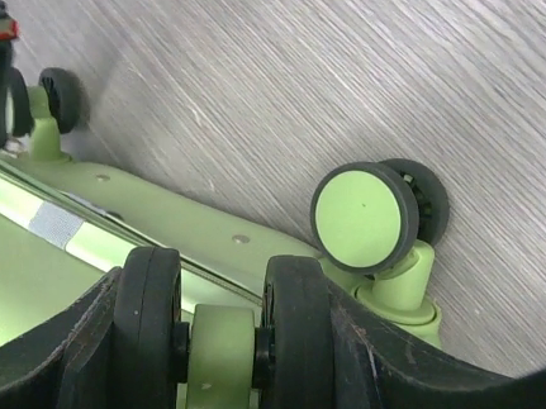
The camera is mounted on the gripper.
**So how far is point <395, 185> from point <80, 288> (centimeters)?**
14.4 cm.

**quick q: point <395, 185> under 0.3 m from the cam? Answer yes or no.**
Yes.

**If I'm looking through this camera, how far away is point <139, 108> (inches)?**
14.3 in.

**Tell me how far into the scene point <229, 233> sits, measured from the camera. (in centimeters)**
29.6 cm.

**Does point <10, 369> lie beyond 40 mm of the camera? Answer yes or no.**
Yes.

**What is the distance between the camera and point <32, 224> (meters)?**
0.239 m.

